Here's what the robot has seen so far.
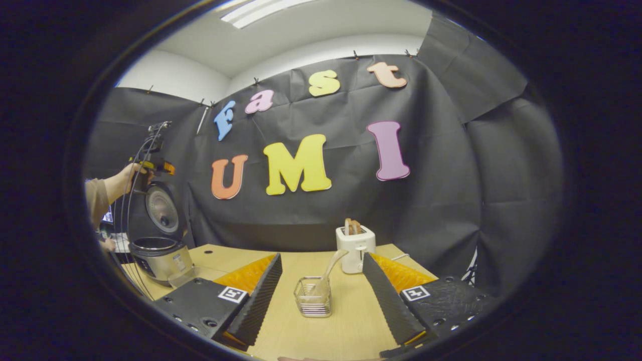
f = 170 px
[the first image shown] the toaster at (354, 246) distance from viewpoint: 48.8 centimetres
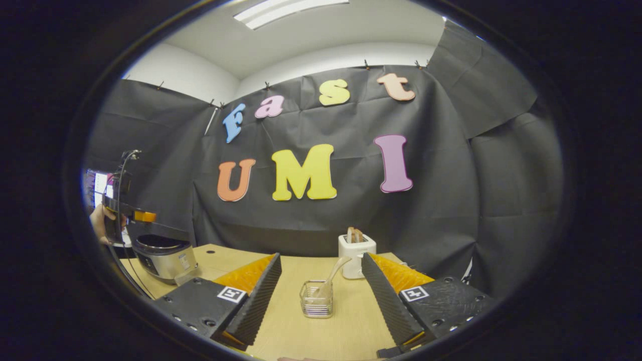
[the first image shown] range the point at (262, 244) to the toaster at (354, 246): 57.1 centimetres
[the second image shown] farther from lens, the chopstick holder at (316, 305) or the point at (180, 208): The point at (180, 208)
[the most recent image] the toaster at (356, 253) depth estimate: 50.8 centimetres
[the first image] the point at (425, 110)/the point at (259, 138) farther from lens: The point at (259, 138)
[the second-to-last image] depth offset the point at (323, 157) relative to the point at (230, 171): -14.8 centimetres
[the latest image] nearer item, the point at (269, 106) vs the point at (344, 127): The point at (344, 127)
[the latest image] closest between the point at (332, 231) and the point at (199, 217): The point at (332, 231)
